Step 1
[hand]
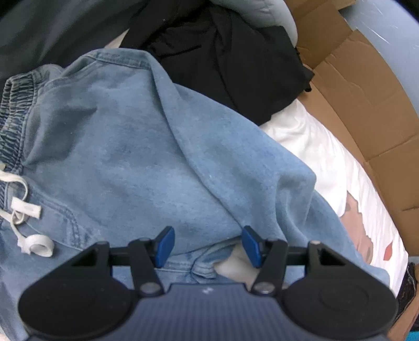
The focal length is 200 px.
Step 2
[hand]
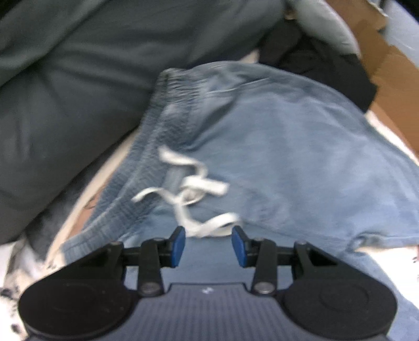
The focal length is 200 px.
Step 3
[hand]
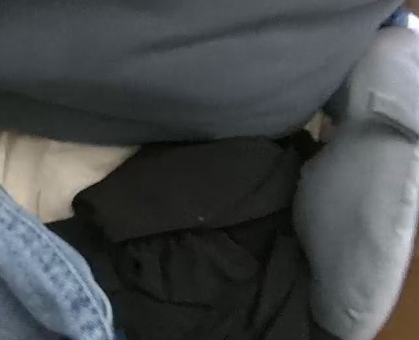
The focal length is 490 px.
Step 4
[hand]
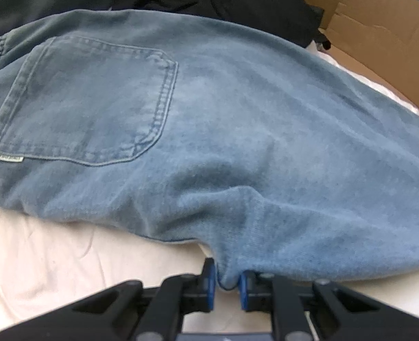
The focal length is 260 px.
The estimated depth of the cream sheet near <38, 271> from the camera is 13.8 centimetres.
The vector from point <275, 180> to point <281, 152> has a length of 2.8 centimetres.
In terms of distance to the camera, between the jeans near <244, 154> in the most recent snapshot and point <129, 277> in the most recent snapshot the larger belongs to the jeans near <244, 154> in the most recent snapshot.
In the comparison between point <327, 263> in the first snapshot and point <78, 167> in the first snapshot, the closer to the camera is point <327, 263> in the first snapshot.
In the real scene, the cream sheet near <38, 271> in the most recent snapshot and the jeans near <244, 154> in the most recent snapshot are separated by 17.1 centimetres, point to point.
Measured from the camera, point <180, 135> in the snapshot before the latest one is 28.7 centimetres away.
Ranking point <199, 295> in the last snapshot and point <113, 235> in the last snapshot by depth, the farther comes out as point <113, 235> in the last snapshot.
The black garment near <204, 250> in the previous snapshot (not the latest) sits 31.2 centimetres from the camera.
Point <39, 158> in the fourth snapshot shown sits 16.2 centimetres from the camera.
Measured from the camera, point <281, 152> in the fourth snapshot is 19.5 centimetres away.
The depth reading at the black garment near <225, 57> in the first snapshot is 19.9 centimetres.
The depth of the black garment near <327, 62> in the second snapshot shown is 24.7 centimetres.
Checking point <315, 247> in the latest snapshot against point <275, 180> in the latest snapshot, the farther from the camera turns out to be point <275, 180> in the latest snapshot.
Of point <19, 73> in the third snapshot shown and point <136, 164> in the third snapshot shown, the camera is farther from point <136, 164> in the third snapshot shown.
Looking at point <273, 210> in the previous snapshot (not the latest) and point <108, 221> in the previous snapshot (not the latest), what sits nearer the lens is point <108, 221> in the previous snapshot (not the latest).
